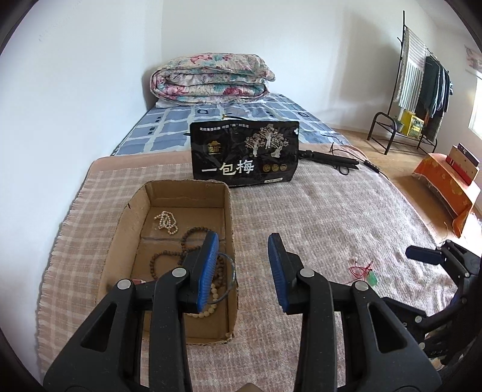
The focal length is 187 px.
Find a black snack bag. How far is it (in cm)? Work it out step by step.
Pixel: (245, 154)
Opposite edges: (243, 118), (247, 186)
Span in pixels = sqrt((247 - 243)^2 + (186 - 118)^2) = 68 px
Physical span ≈ 14.6 cm
Distance = focal length * physical span / span in pixels = 187 * 14.6 / 68 = 40.1 cm
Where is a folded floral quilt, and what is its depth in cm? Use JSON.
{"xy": [211, 78], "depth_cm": 93.0}
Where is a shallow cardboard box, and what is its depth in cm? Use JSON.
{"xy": [187, 183], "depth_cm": 32.8}
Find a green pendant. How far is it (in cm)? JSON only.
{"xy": [363, 271], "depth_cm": 25.9}
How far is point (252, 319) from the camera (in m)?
0.207
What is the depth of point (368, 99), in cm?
158.5
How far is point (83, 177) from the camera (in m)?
0.389
